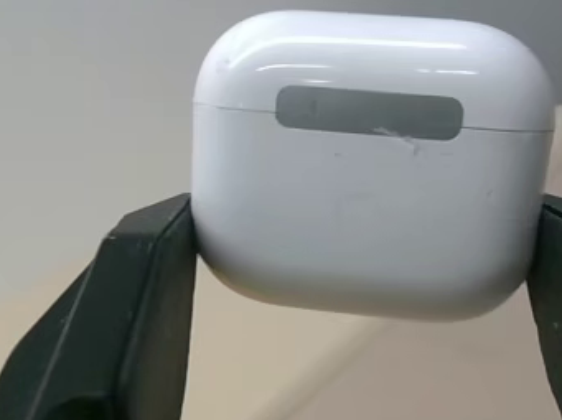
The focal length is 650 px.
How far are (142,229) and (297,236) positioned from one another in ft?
0.067

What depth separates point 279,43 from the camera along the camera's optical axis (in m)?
0.084

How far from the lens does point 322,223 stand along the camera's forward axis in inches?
3.44

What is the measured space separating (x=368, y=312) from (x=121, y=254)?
3.5cm

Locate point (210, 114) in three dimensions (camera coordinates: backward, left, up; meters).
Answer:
(-0.088, 0.010, 0.013)

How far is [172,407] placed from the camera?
0.080m

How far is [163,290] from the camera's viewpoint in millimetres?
77

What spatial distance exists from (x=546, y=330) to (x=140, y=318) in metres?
0.055

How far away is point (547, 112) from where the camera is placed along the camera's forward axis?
83mm

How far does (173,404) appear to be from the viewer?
0.261 feet

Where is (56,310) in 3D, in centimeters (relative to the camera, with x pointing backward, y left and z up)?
(-7.0, 2.4, -1.1)

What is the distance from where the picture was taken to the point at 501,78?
8.0 cm

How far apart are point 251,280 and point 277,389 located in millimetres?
296

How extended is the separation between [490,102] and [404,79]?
0.011m

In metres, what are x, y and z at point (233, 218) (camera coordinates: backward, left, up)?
(-0.089, 0.006, -0.001)

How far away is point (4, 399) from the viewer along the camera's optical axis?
0.063 meters

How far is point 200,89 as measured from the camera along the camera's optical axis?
0.089 meters
